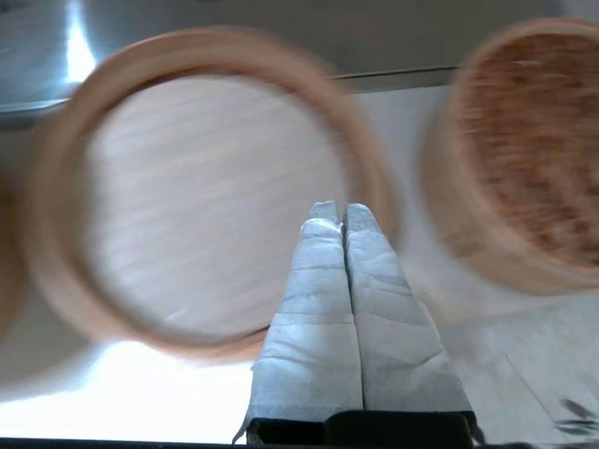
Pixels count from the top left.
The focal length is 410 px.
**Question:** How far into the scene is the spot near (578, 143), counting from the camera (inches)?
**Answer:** 15.4

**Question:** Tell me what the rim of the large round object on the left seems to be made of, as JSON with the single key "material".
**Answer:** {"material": "wood or bamboo"}

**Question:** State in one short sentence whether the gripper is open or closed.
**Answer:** The gripper is closed, or very nearly so.

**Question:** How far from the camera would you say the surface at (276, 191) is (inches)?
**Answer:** 14.2

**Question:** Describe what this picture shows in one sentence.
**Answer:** A gripper with two pale, wrapped fingers hovers over a blurry scene with a large, round, shallow, wooden-looking container with a pale inside and, to its right, another round container with a textured reddish-brown top.

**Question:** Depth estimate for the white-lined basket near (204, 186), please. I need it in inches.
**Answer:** 14.0

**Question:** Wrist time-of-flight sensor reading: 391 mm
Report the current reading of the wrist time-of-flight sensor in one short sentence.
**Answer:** The wrist time-of-flight sensor reads 391 mm.

